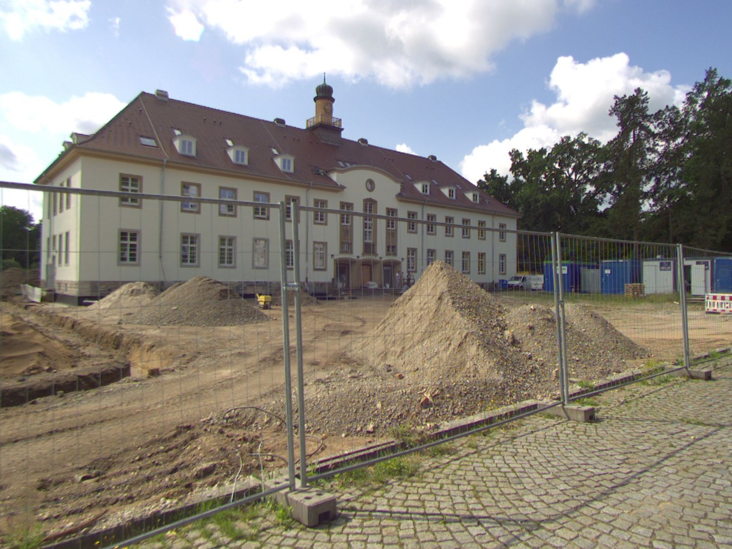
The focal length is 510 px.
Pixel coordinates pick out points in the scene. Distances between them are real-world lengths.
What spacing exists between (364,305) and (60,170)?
81.8 ft

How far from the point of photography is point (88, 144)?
33.9 m

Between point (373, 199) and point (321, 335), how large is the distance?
3367 centimetres

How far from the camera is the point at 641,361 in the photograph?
36.6ft

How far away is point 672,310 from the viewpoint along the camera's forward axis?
101ft

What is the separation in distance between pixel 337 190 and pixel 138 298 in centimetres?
2383

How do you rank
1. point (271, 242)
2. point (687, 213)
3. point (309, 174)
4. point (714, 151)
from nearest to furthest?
point (271, 242)
point (309, 174)
point (714, 151)
point (687, 213)

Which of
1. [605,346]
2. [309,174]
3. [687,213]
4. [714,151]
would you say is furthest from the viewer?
[687,213]

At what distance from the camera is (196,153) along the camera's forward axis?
39.7m

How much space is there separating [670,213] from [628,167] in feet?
23.0

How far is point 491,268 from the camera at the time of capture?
62011 millimetres

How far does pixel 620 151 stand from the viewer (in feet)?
206

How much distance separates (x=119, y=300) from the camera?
26639mm

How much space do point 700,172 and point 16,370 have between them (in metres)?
58.2

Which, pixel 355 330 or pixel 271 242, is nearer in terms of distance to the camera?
pixel 355 330

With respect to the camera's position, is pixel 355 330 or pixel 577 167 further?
pixel 577 167

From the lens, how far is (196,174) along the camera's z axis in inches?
1517

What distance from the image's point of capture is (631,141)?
60.6 meters

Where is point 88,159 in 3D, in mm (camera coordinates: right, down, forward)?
(-18430, -7361, 33883)

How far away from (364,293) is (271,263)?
8963 mm

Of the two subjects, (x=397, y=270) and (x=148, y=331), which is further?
(x=397, y=270)

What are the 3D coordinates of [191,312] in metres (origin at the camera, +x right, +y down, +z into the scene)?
(-7.21, 1.49, 21.20)

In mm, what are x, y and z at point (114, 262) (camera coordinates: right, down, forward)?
(-17122, -750, 34932)
